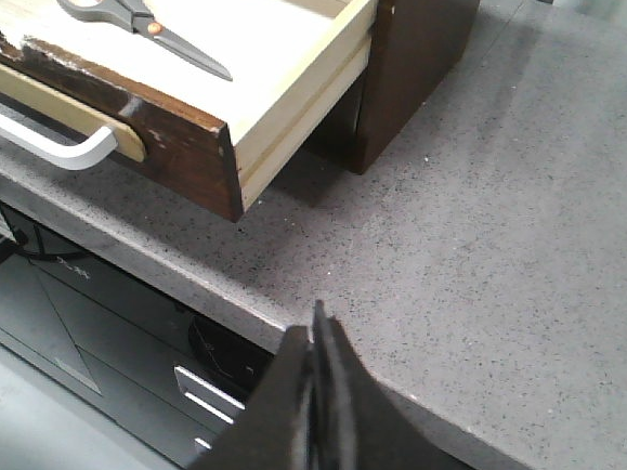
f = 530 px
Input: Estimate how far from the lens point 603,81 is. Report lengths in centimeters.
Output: approx. 62.1 centimeters
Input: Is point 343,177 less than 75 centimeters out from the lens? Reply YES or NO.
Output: YES
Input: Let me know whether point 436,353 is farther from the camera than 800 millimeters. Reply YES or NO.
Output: NO
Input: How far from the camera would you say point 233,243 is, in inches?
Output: approx. 16.9 inches
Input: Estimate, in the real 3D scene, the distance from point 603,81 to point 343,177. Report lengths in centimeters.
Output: approx. 35.8 centimeters
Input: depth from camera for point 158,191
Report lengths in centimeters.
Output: approx. 45.7 centimeters
